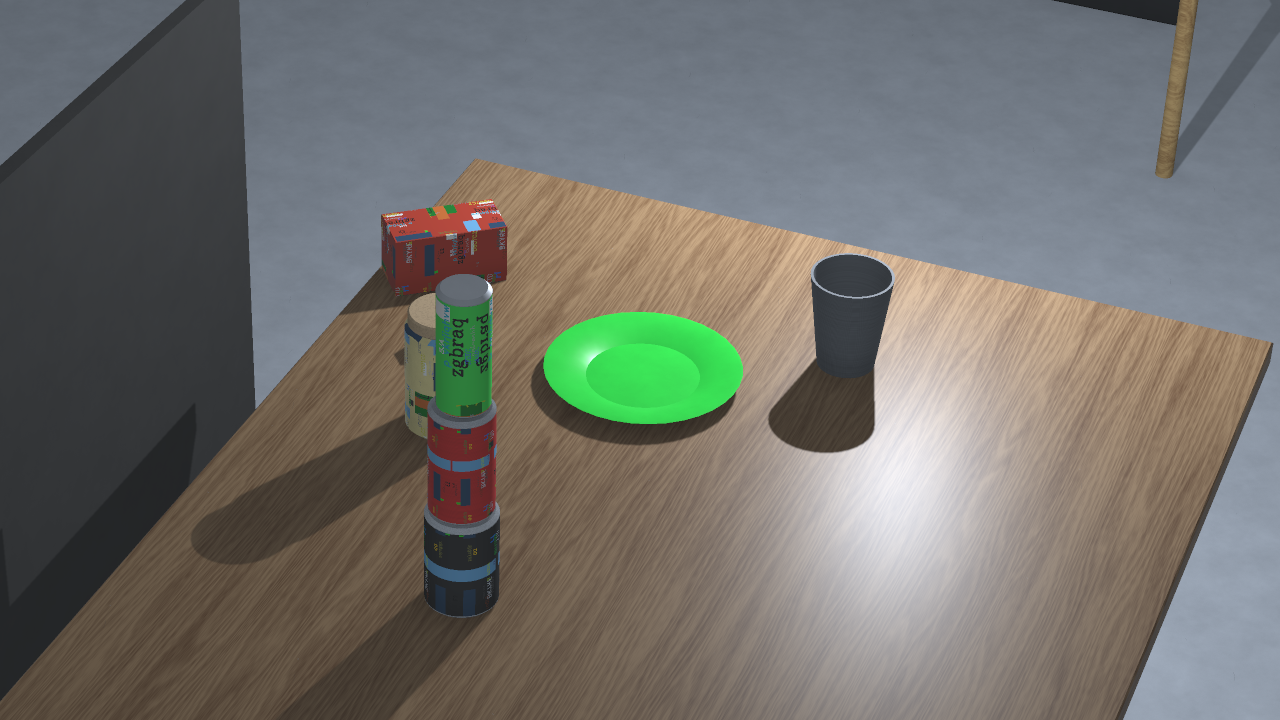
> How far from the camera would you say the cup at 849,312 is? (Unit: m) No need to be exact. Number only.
3.5
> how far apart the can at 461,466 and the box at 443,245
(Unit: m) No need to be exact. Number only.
0.6
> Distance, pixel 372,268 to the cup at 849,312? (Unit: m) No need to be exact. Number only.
1.5
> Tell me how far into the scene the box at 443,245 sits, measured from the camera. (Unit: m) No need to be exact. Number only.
3.6
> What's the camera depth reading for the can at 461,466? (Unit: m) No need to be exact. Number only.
3.0
